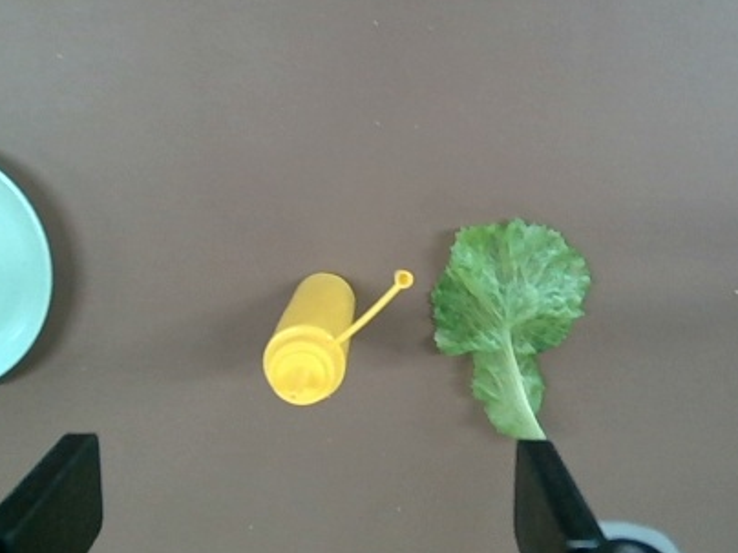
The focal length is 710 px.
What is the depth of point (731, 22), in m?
0.514
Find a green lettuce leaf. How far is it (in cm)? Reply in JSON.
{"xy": [512, 285], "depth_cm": 52.5}
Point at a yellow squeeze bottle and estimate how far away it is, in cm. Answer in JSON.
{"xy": [305, 358], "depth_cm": 39.9}
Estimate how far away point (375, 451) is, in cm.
56.3
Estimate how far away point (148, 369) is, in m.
0.559
